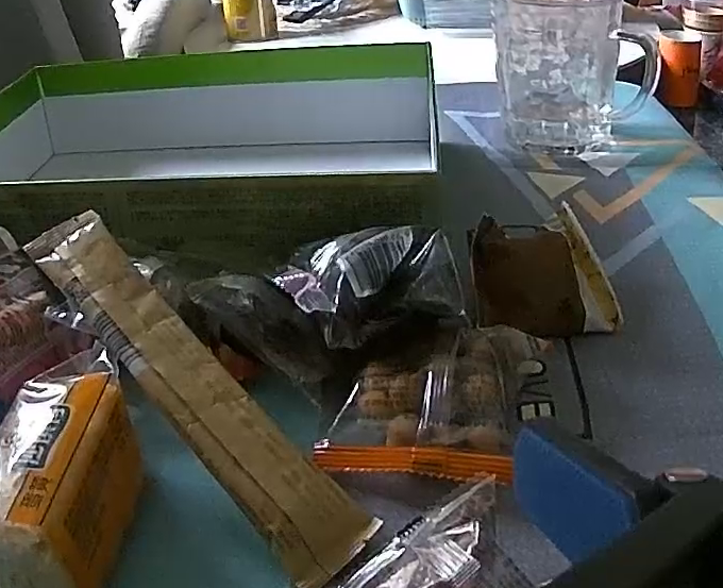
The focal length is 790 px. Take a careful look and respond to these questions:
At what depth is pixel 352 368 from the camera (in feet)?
0.997

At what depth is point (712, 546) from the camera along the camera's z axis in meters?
0.080

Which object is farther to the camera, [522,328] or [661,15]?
[661,15]

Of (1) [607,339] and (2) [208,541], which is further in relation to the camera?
(1) [607,339]

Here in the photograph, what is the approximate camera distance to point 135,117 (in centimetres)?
52.4

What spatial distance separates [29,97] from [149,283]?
28.2 cm

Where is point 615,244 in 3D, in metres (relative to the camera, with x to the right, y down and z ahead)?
(0.132, -0.024, 0.396)

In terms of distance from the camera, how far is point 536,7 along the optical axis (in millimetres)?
442

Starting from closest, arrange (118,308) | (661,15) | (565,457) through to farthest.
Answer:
(565,457) → (118,308) → (661,15)

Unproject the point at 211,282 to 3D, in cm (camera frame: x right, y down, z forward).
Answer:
(-5.9, -0.4, 30.7)

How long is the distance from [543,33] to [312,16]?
856 millimetres

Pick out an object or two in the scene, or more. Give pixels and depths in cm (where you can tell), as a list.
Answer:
- long tan stick pack (207, 389): 26.0 cm
- green box (165, 145): 53.4 cm
- clear glass mug (558, 65)
- orange packet (64, 485): 20.7 cm

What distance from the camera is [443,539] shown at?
212 mm

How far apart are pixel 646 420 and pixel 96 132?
1.374 ft

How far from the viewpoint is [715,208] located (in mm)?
422

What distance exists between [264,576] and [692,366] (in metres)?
0.191

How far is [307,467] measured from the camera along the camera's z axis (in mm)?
248

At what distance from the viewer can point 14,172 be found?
48.4cm
